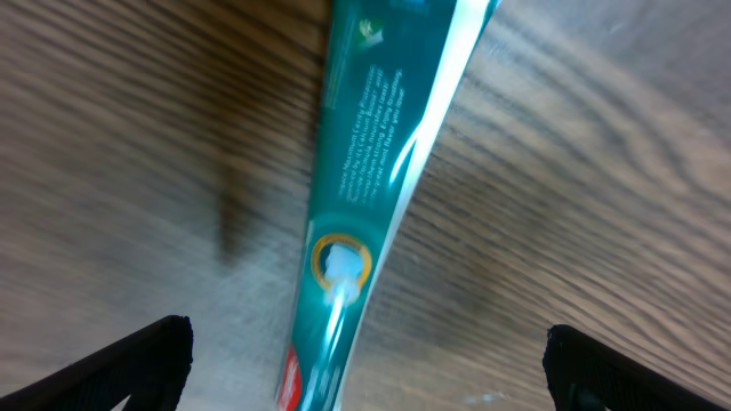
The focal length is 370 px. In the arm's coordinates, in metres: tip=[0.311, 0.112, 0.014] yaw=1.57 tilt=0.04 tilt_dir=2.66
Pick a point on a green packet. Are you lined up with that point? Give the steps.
Green packet: at (402, 40)
Going straight down, the gripper lands at: (362, 334)
Gap right in the image ≈ 0.008 m
Gap up in the image ≈ 0.069 m
Image right, in the arm's axes = (cos(yaw), sin(yaw)) = (cos(1.57), sin(1.57)) = (0.001, 1.000)
Image up, in the arm's axes = (-sin(yaw), cos(yaw)) = (-1.000, 0.001)
Move = gap right × image right + gap up × image up = 0.008 × (0.001, 1.000) + 0.069 × (-1.000, 0.001) = (-0.069, 0.008) m
Goal = tip + move = (0.311, 0.112) + (-0.069, 0.008) = (0.242, 0.120) m
Length of the move = √((-0.069)² + 0.008²) = 0.069 m
Lined up (within 0.02 m)? 0.069 ≥ 0.02, so no
